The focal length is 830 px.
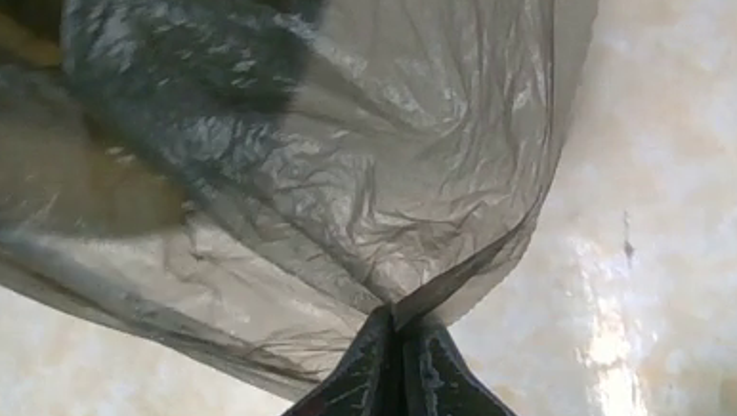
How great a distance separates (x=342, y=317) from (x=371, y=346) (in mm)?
58

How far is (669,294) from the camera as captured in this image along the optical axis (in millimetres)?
374

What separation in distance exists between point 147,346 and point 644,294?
295mm

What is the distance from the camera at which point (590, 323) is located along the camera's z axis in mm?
390

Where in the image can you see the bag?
(247, 21)

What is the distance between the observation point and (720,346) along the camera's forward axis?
1.197 feet

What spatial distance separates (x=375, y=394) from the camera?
0.100 m

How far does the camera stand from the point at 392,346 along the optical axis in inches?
4.61

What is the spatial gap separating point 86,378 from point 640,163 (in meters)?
0.362

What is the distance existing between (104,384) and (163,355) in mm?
50

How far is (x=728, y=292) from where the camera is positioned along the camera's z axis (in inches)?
14.27

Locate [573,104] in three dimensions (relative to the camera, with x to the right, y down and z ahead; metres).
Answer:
(0.099, -0.050, 0.391)

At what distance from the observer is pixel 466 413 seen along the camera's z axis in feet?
0.301

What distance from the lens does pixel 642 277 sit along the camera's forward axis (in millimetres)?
379

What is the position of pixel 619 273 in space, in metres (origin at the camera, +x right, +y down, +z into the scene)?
(0.119, 0.031, 0.384)
